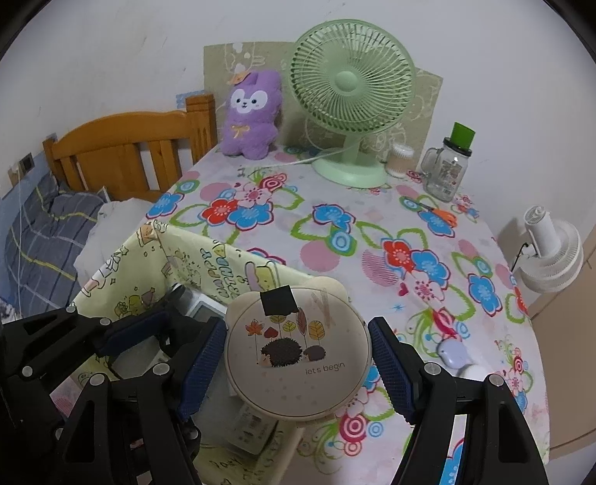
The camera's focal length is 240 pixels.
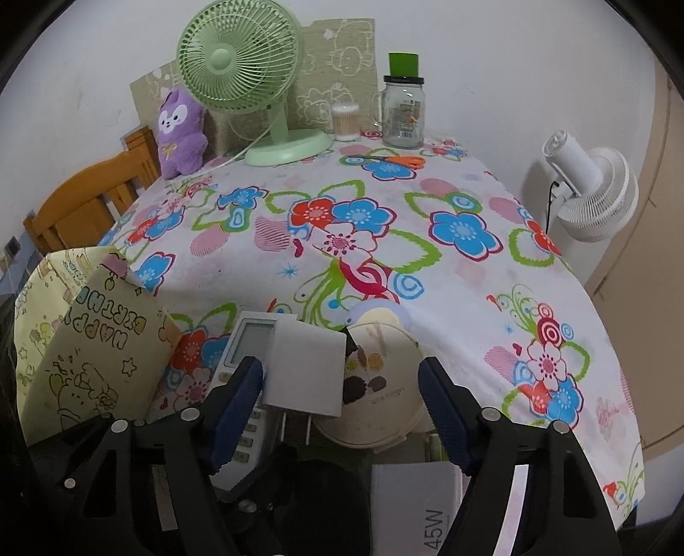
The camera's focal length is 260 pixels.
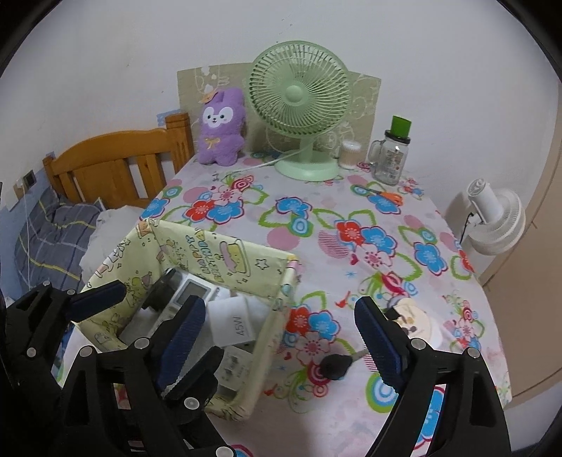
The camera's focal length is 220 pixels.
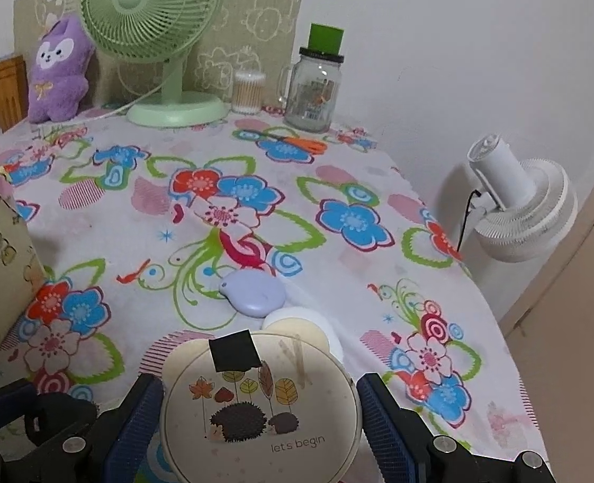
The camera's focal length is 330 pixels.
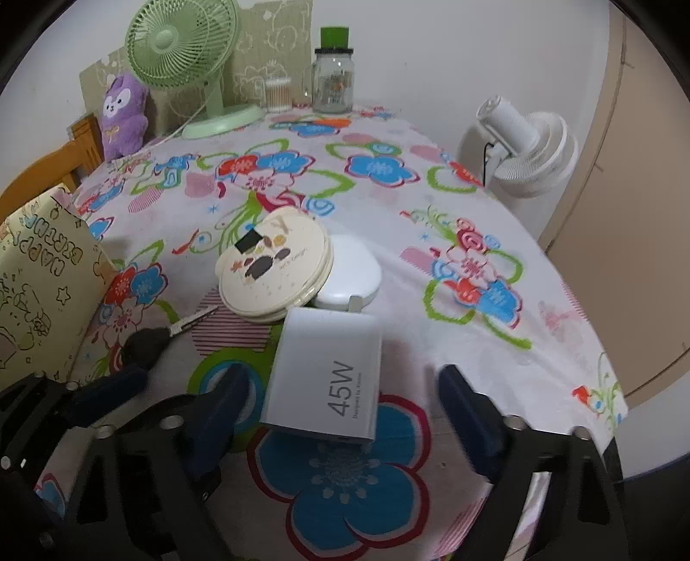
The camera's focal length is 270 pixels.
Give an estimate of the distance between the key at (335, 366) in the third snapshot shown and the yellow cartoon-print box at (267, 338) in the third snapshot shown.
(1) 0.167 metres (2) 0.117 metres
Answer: 2
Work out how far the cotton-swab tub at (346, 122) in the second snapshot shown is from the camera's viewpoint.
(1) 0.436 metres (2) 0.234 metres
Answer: 1
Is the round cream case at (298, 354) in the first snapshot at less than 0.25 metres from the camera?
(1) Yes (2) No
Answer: 1
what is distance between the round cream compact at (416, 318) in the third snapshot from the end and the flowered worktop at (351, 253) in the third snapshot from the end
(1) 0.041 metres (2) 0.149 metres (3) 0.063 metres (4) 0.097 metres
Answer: 2
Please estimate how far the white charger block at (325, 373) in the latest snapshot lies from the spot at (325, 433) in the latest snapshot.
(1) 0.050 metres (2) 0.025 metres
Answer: 2
